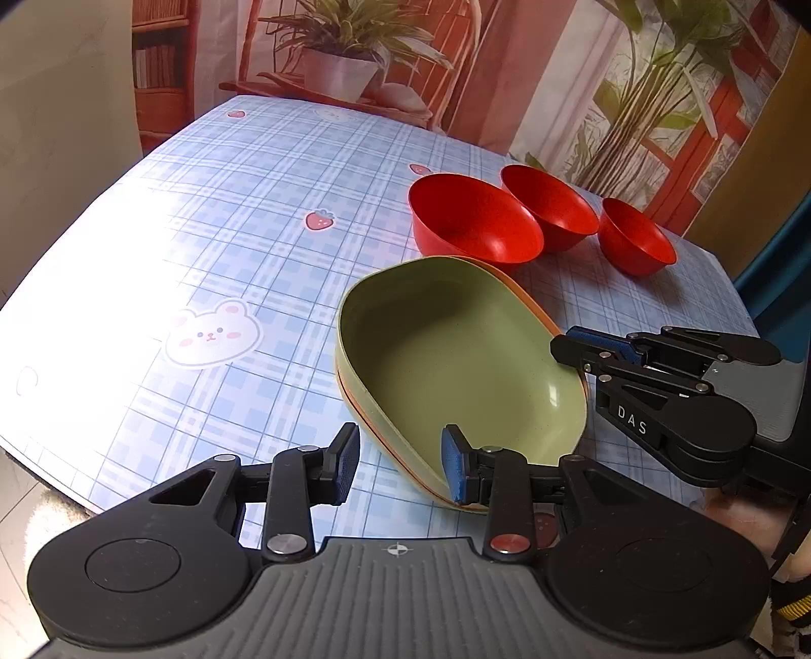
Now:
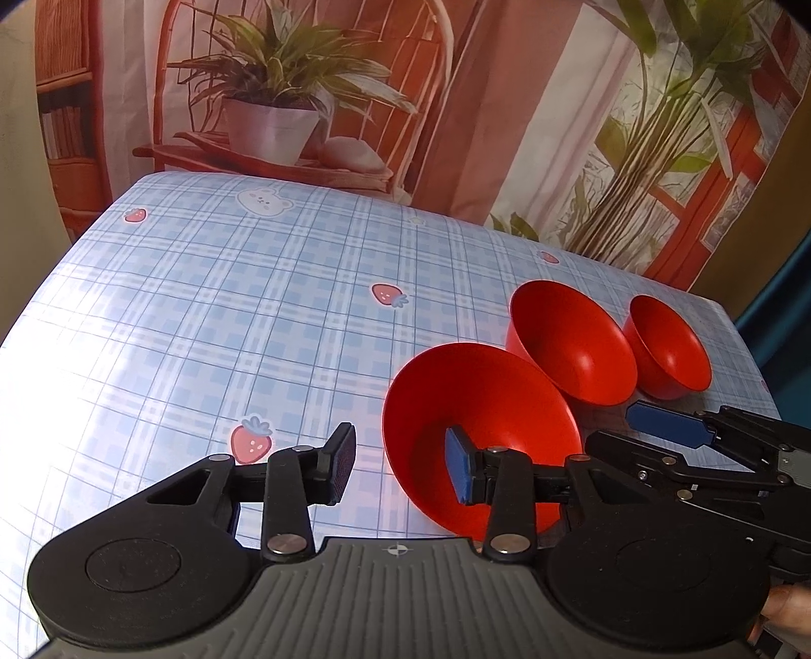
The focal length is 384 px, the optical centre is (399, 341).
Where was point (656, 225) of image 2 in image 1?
[649, 173]
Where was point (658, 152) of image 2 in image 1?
[646, 110]
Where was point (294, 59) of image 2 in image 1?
[361, 23]
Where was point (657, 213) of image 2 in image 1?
[649, 162]
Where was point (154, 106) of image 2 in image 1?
[243, 50]
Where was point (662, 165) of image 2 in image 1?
[651, 121]
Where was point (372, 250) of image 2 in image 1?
[412, 148]
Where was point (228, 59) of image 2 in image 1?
[309, 18]
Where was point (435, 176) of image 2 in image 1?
[465, 119]
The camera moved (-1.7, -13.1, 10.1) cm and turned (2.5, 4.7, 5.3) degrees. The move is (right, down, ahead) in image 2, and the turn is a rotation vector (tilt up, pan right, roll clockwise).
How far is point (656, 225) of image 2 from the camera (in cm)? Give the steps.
Match in image 1: (649, 173)
Lens distortion: too large to triangulate
Depth ≈ 43.6 cm
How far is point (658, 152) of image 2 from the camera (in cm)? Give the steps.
Match in image 1: (646, 110)
Lens distortion: too large to triangulate
Depth ≈ 35.9 cm
